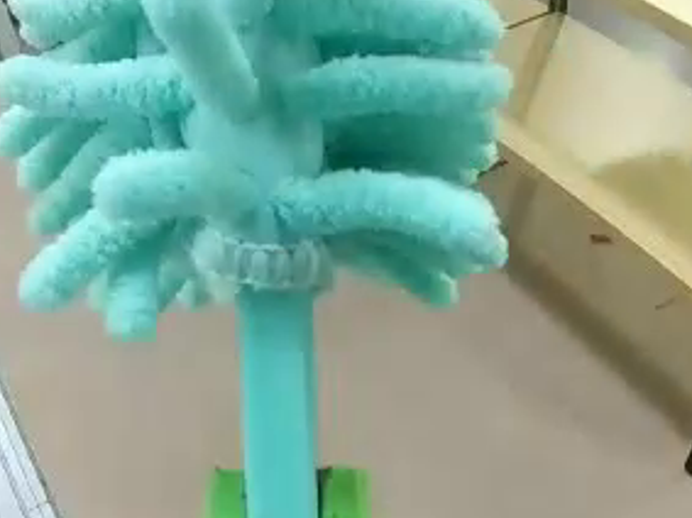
Give the 3D distance separating the spot at pixel (561,345) and the spot at pixel (654,489). Tell me briefly.
Answer: Around 6.3 inches.
Need the farther of the spot at pixel (358,304) and the spot at pixel (6,199) from the camera. Tell me briefly.
Answer: The spot at pixel (6,199) is deeper.
If you measured straight from the spot at pixel (223,28) to the spot at pixel (184,448) with a ruler, what would you get? Tell me briefly.
Answer: My estimate is 25.8 inches.
How far does the spot at pixel (147,128) sit from the spot at pixel (358,304)? Tell me briefly.
Answer: 27.8 inches
In terms of distance from the camera, by what margin does the spot at pixel (561,345) exceed the spot at pixel (223,28)? Tell me briefly.
Answer: The spot at pixel (561,345) sits 26.0 inches further back.
The spot at pixel (654,489) is further than the spot at pixel (147,128) by how much? Tell me briefly.
Answer: 21.1 inches behind.
camera to the spot at pixel (184,448) distance pls
Tell me briefly.
Answer: Looks like 27.9 inches.
